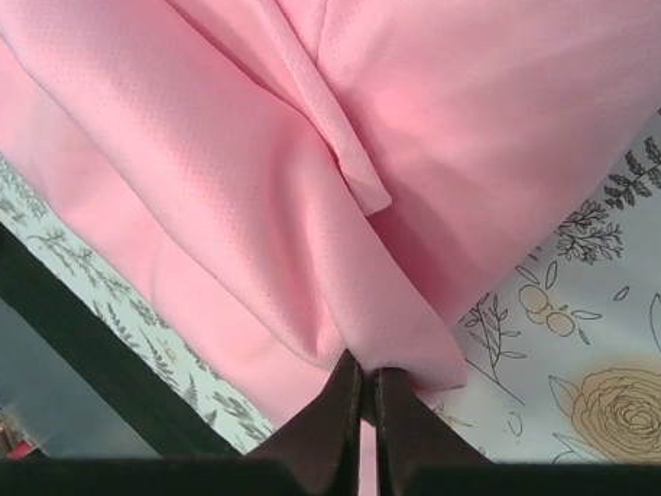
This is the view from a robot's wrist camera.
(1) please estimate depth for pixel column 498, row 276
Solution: 6.1 inches.
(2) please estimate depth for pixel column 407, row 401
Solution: 3.9 inches.
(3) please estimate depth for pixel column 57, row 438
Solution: 26.8 inches.
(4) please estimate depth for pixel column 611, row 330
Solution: 5.9 inches.
